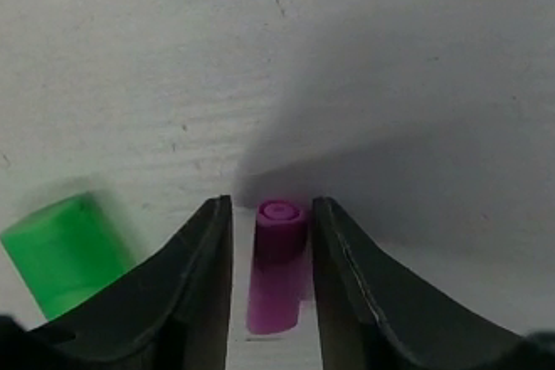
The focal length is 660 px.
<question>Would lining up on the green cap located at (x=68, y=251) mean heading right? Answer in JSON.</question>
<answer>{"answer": false}</answer>
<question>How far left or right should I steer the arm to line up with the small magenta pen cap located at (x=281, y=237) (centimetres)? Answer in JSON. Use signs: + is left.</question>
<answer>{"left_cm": -0.2}</answer>
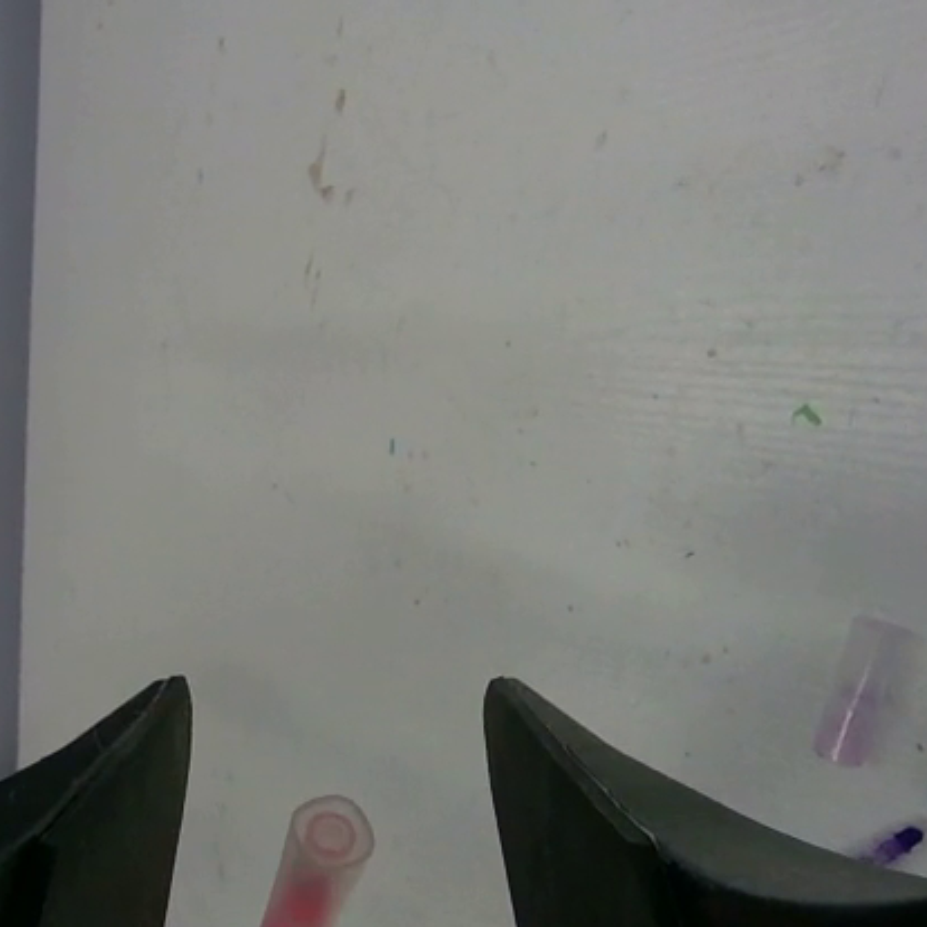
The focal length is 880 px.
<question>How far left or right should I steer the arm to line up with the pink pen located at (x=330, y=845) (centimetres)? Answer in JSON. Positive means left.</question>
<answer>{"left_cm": 0.1}</answer>
